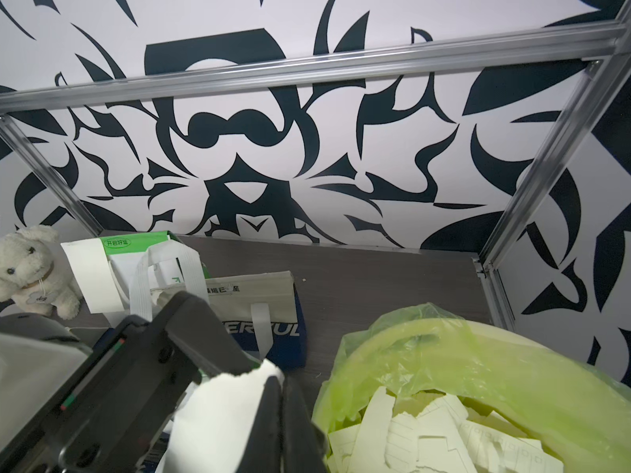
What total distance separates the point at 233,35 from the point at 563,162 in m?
0.59

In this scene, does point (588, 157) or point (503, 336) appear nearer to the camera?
point (503, 336)

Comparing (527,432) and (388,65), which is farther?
(388,65)

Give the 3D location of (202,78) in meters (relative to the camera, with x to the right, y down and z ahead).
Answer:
(-0.210, -0.272, 0.471)

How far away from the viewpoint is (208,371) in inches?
4.15

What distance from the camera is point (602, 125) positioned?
44.1cm

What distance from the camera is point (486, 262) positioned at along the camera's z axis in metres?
0.66

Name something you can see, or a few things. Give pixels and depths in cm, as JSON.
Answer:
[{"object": "plush rabbit", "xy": [23, 270], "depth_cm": 51.4}, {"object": "scrap-filled bin", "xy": [458, 347], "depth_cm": 24.3}, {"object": "whole receipt", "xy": [89, 278], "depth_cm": 43.9}]

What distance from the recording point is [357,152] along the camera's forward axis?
550 mm

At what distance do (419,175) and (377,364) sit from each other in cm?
42.4

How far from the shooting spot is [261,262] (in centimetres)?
71.3

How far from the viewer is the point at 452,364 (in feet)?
0.82

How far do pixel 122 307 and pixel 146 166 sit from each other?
0.36m

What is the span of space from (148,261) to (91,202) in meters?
0.69

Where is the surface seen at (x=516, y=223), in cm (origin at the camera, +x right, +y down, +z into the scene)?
(41.3, -2.5, 59.5)

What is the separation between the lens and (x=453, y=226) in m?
0.64

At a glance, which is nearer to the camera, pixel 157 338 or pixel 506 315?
pixel 157 338

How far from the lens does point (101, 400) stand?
0.305ft
